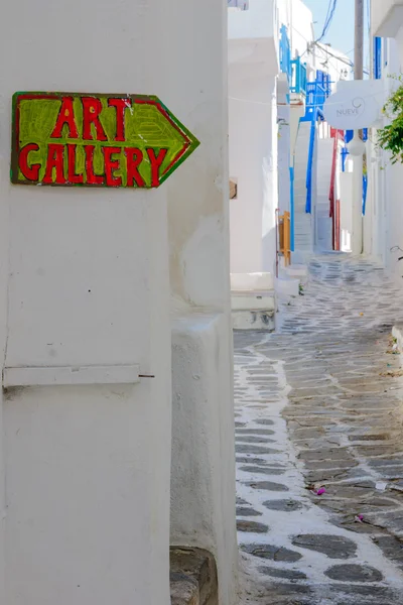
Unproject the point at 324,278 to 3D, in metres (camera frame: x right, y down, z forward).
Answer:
(2.60, -0.50, 19.25)

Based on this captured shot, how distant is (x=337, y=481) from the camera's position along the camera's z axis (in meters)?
5.55

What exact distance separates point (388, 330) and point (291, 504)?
7.09 m

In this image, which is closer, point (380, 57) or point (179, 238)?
point (179, 238)

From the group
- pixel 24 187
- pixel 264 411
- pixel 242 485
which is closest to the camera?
pixel 24 187

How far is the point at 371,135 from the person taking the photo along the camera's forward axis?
25062mm

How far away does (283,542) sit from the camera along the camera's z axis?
14.4 feet

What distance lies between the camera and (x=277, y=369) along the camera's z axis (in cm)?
956

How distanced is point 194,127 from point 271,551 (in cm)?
202

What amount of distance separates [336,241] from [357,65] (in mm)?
9071

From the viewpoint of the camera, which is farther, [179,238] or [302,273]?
[302,273]

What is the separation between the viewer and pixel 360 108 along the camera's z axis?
17312 millimetres

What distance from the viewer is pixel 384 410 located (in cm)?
739

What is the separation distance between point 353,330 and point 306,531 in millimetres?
7716

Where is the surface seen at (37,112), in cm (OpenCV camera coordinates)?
(-39, -45, 218)

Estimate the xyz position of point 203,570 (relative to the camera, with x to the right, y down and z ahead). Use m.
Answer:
(0.00, 0.87, 2.98)

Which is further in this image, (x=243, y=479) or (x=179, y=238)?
(x=243, y=479)

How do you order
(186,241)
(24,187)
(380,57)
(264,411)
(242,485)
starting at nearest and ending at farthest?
(24,187), (186,241), (242,485), (264,411), (380,57)

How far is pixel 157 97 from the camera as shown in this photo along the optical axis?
227 centimetres

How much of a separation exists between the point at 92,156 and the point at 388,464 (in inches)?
165

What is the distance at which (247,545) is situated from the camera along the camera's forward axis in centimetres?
433

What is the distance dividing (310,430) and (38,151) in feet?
16.6

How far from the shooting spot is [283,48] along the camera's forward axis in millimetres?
20156
